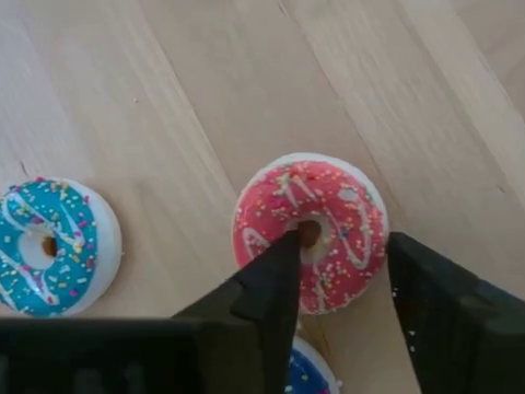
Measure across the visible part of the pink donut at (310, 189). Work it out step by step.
Physical span ≈ 4.7 cm
Edge pixels: (250, 180), (373, 274)
Span in pixels = √((373 - 250)² + (274 - 180)²) = 155 px
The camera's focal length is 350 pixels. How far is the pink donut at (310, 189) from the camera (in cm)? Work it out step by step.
Distance = focal length · physical span / span in pixels = 350 · 4.7 / 155 = 10.6 cm
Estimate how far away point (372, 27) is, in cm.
12.0
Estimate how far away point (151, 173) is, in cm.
13.2
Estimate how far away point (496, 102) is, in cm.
11.3
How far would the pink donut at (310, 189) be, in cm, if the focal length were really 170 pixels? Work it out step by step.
Distance = focal length · physical span / span in pixels = 170 · 4.7 / 155 = 5.2 cm
